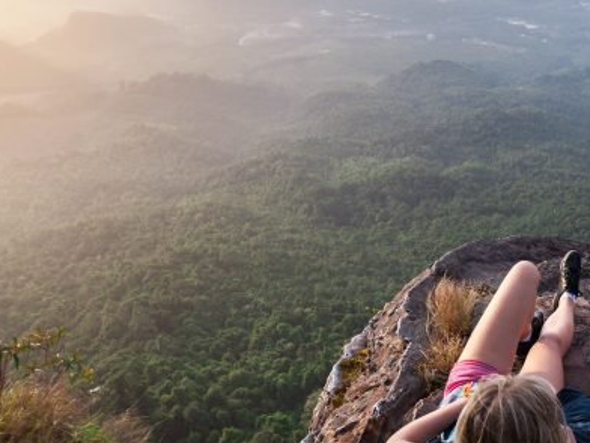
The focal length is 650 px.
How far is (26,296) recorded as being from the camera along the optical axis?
1606 inches

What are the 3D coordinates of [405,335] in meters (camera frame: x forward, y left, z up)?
(5.59, -0.99, -1.00)

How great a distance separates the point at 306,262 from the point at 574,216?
2489cm

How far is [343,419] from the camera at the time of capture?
492 cm

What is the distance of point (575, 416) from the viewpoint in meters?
3.24

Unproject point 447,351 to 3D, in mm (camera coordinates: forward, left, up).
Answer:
(4737, -1155, -979)

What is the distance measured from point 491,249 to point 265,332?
77.9ft

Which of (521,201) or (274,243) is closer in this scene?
(274,243)

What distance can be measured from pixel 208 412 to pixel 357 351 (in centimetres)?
1650

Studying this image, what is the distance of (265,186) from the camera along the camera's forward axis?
64.5 meters

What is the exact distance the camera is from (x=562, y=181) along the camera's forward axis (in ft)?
201

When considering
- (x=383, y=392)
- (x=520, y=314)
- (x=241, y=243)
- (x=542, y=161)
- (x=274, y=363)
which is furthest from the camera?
(x=542, y=161)

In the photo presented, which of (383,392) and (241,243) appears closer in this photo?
(383,392)

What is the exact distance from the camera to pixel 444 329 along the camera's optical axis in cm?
513

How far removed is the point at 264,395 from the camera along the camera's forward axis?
23.4 m

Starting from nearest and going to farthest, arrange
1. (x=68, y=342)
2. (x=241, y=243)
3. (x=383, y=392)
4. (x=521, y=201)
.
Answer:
(x=383, y=392), (x=68, y=342), (x=241, y=243), (x=521, y=201)

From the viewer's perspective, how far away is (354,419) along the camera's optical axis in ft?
15.5

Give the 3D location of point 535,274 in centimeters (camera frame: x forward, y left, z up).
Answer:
(418, -163, -37)

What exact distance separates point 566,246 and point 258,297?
29.1 m

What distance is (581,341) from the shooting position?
472cm

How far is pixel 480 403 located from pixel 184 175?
74.8m

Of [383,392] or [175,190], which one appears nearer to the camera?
[383,392]

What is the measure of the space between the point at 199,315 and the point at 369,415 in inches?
1171
